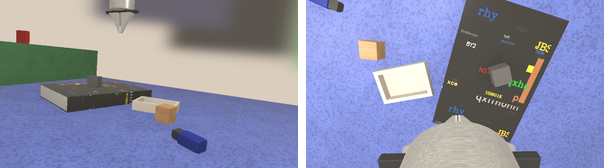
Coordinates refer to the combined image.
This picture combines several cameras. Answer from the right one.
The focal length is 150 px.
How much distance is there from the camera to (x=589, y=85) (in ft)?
1.012

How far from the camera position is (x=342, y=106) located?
0.337 metres

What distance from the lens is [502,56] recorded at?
26.2cm

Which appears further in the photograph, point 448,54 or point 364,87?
point 364,87

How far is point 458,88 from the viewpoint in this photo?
283 mm

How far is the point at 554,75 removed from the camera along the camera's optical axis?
303 millimetres

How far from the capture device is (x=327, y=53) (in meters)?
0.300

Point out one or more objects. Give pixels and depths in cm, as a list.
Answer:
- cube (500, 75): 24.2 cm
- tray (404, 83): 31.3 cm
- book (491, 46): 25.7 cm

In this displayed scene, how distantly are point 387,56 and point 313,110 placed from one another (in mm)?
226

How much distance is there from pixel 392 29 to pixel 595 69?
1.333ft

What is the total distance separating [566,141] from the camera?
35.2 centimetres

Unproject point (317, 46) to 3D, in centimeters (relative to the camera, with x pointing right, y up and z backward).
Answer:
(-27.4, 7.4, -29.6)

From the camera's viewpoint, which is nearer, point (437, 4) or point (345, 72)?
point (437, 4)

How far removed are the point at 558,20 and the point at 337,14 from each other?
0.387 metres

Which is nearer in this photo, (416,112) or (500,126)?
(500,126)

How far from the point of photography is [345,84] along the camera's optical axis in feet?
1.050

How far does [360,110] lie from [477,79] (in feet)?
0.894

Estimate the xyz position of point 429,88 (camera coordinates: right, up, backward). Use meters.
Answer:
(-0.051, -0.009, -0.296)
